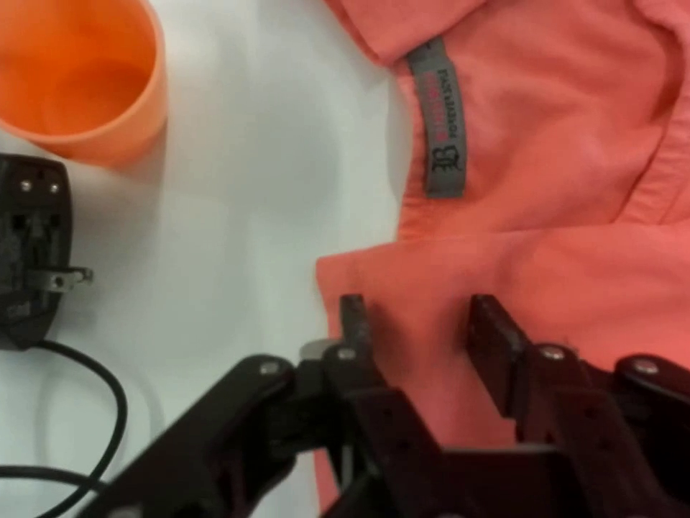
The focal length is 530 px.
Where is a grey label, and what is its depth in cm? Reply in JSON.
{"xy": [428, 60], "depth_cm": 17.6}
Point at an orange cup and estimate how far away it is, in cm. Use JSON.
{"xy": [61, 60], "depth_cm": 18.8}
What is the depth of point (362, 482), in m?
0.089
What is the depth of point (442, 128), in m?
0.167
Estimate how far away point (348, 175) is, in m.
0.190
